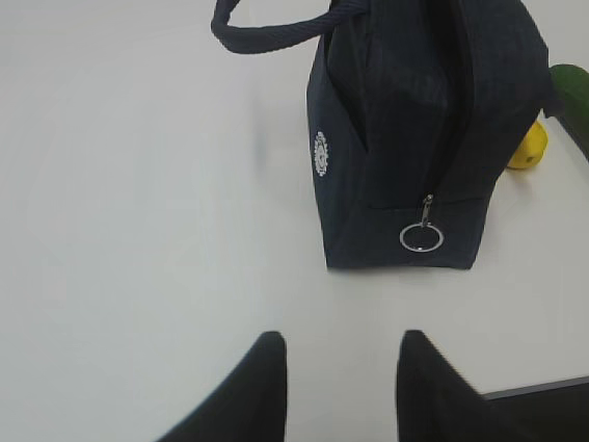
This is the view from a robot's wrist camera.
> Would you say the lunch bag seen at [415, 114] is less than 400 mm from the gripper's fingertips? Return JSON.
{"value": true}
